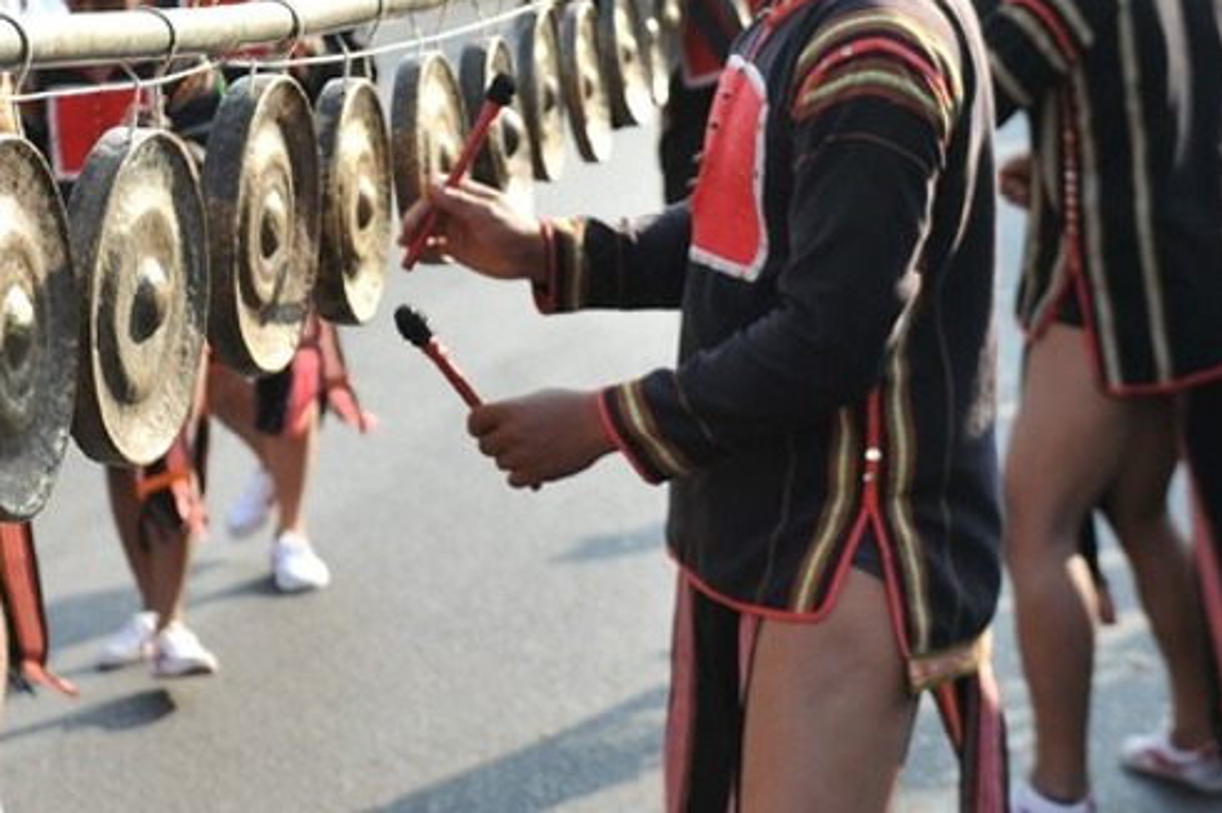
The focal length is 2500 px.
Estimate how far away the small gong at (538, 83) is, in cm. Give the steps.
Edge pixels: (531, 7), (553, 181)
True size ≈ 36.2 cm
Apparent size = √((553 − 531)² + (181 − 7)²) = 175 px
Depth = focal length × true size / apparent size = 2500 × 36.2 / 175 = 517.1 cm
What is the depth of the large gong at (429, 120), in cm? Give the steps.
Edge pixels: (410, 55), (422, 196)
True size ≈ 23.4 cm
Apparent size = √((422 − 410)² + (196 − 55)²) = 142 px
Depth = focal length × true size / apparent size = 2500 × 23.4 / 142 = 412.0 cm
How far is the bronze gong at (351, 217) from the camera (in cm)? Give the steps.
Edge pixels: (354, 77), (360, 325)
True size ≈ 37.4 cm
Apparent size = √((360 − 354)² + (325 − 77)²) = 248 px
Depth = focal length × true size / apparent size = 2500 × 37.4 / 248 = 377.0 cm
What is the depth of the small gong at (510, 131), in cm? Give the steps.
Edge pixels: (487, 37), (508, 194)
True size ≈ 29.1 cm
Apparent size = √((508 − 487)² + (194 − 37)²) = 158 px
Depth = focal length × true size / apparent size = 2500 × 29.1 / 158 = 460.4 cm
